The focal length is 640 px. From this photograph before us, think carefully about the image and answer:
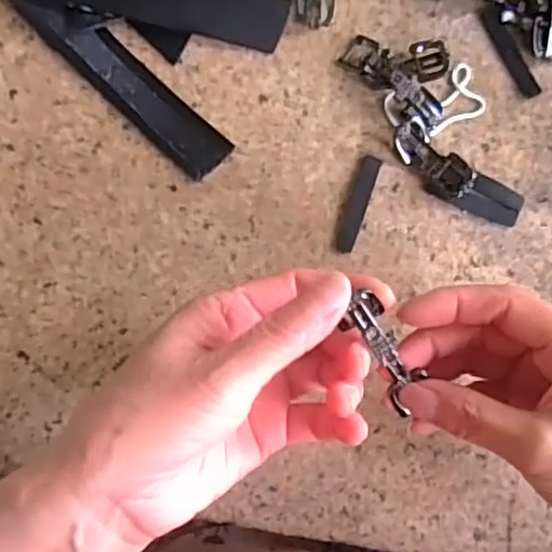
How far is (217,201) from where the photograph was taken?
319 millimetres

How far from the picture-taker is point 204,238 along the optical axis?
31.5cm

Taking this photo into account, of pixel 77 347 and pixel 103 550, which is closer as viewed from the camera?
pixel 103 550

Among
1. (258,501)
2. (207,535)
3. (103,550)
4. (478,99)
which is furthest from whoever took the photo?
(207,535)

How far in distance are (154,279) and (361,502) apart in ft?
0.47

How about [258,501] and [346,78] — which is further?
[346,78]

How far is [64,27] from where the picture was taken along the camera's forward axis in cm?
33.1

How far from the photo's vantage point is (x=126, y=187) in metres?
0.32

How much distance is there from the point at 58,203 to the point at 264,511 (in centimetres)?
16.9

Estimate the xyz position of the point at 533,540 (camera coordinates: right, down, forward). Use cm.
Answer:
(12.7, 13.1, 28.5)

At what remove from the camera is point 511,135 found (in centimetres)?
32.3

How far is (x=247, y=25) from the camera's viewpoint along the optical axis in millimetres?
331

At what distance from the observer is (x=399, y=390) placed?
244 millimetres

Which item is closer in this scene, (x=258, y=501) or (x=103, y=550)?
(x=103, y=550)

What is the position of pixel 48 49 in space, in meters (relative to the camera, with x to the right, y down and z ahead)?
(-0.098, -0.098, 0.332)

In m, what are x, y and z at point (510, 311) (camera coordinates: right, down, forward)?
(0.088, 0.013, 0.228)

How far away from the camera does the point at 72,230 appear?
0.32 meters

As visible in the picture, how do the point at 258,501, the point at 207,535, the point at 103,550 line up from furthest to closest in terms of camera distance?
the point at 207,535, the point at 258,501, the point at 103,550

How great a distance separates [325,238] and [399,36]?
4.27 inches

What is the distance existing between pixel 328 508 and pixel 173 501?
3.58 inches

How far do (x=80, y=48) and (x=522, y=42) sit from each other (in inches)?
8.28

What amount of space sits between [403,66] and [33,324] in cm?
21.0

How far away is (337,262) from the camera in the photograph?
1.023 ft
